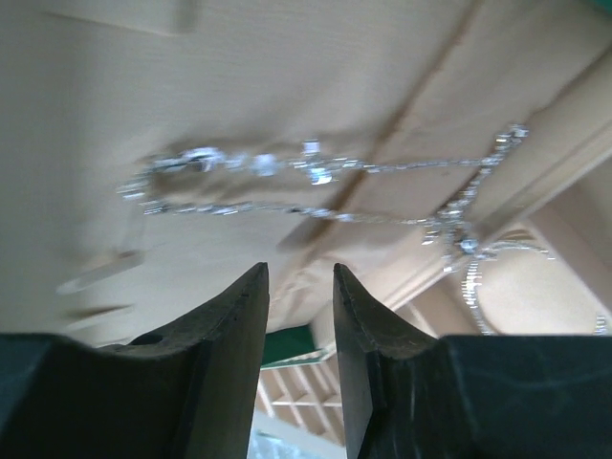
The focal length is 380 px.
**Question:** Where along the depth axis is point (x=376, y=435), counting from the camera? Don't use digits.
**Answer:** Sixty-six millimetres.

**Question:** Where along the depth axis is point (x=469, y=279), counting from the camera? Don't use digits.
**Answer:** Two hundred seventeen millimetres.

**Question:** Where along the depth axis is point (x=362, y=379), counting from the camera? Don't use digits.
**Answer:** Sixty-six millimetres.

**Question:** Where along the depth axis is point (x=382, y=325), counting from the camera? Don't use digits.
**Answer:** Eighty-six millimetres.

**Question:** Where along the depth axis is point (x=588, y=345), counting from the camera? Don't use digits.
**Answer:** Thirty-four millimetres.

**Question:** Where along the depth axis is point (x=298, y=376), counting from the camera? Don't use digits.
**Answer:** Three hundred ninety-three millimetres.

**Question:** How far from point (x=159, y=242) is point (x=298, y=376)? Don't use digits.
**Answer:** Three hundred eighteen millimetres.

